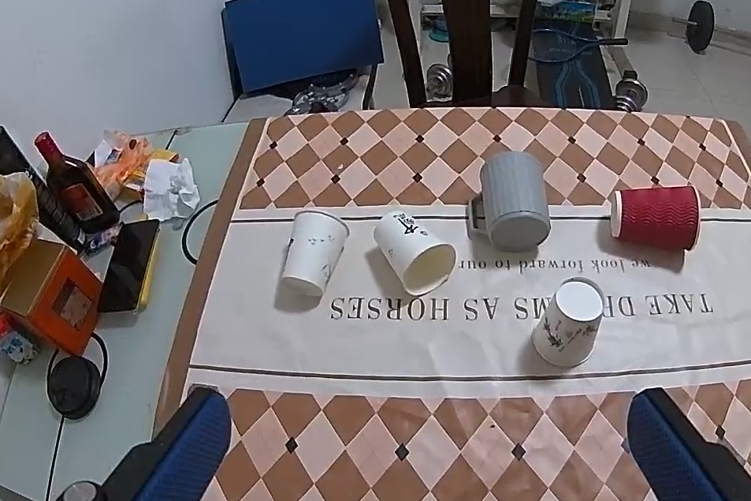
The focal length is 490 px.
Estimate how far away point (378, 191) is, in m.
0.698
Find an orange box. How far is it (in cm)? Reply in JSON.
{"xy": [53, 299], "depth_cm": 49.6}
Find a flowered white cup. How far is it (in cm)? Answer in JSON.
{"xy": [566, 323], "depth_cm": 47.4}
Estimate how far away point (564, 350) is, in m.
0.507
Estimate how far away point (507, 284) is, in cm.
59.7
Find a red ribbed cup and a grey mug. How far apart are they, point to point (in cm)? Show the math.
Red ribbed cup: at (656, 218), depth ~ 56.9 cm
Grey mug: at (514, 212), depth ~ 57.3 cm
Offset in the image plane ~ 18.8 cm
Depth offset = 57.3 - 56.9 = 0.4 cm
Straight-line distance = sqrt(offset in the image plane**2 + depth offset**2) = sqrt(18.8**2 + 0.4**2) = 18.8 cm
